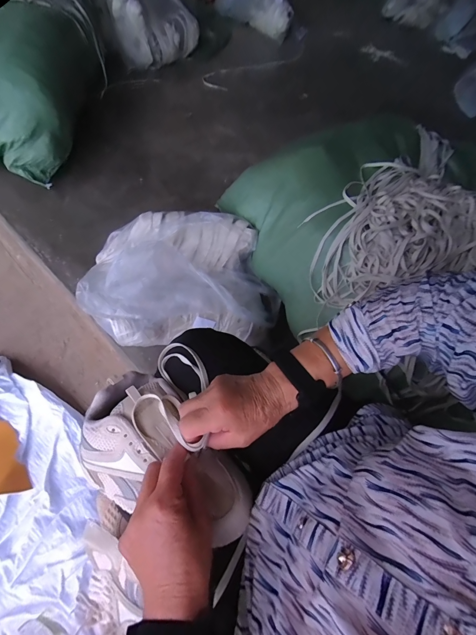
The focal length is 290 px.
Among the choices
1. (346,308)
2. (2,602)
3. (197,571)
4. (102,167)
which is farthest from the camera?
(102,167)

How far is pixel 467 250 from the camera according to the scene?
0.573 m

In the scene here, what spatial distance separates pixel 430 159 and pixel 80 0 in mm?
1389

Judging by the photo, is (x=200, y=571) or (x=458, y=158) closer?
(x=200, y=571)

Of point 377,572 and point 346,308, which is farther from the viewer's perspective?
point 346,308

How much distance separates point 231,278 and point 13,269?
26.66 inches

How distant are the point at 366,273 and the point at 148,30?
1.567m

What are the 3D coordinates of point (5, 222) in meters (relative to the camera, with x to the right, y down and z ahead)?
(-0.769, -0.316, 0.932)

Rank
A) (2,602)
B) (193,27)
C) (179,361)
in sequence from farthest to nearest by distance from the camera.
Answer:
(193,27), (2,602), (179,361)

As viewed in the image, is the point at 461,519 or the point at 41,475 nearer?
the point at 461,519

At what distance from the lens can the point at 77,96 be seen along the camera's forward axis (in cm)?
101.4

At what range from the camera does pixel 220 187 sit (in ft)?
3.631

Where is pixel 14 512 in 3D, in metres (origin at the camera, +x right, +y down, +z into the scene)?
(-0.477, 0.414, 0.627)

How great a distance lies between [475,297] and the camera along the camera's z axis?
25.6cm

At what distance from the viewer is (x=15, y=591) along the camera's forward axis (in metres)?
0.571

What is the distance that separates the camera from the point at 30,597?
57.0 cm

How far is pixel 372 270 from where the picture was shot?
22.71 inches

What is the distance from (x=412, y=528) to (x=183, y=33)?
1960 mm

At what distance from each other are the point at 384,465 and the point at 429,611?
89 mm

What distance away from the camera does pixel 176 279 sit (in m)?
0.653

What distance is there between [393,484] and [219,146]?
1.376 metres

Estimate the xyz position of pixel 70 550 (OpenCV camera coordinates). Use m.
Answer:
(-0.337, 0.469, 0.598)

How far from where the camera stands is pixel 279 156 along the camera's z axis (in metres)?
0.760
